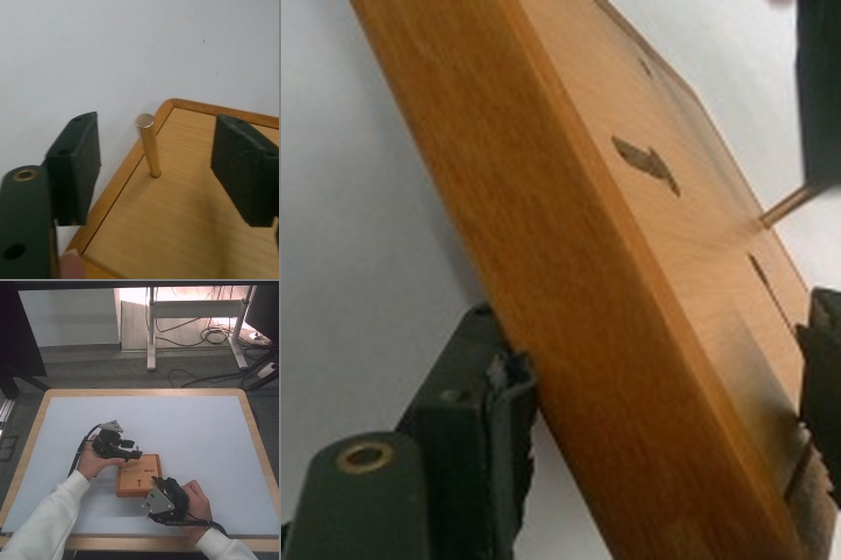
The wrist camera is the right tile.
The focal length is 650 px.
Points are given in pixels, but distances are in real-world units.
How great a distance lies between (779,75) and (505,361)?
0.299 meters

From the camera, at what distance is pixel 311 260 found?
155 millimetres

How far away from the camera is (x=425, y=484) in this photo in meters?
0.066

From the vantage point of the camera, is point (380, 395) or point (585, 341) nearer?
point (585, 341)

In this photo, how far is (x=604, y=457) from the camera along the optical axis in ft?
0.255

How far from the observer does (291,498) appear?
0.129m

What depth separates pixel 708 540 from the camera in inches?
2.85

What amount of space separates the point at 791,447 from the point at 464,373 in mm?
47

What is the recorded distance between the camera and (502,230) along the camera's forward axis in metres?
0.083

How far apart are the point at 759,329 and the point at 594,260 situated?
5.3cm

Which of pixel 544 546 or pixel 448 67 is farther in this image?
pixel 544 546

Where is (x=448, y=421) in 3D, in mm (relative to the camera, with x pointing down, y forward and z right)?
(15, 70, -12)

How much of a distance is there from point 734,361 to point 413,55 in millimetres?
59

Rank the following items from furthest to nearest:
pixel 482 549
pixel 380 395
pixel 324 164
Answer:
pixel 324 164 → pixel 380 395 → pixel 482 549

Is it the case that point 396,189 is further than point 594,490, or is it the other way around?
point 396,189

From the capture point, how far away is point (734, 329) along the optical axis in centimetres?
9.5

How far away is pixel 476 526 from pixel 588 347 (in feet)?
0.079

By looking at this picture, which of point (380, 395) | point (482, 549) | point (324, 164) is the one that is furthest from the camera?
point (324, 164)

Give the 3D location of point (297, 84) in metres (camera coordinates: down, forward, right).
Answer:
(-0.050, 0.174, -0.067)

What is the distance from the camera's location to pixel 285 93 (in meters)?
0.171

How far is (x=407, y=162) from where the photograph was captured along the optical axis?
18.1cm

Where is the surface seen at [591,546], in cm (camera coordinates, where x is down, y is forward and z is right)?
(6.6, 15.6, 0.8)
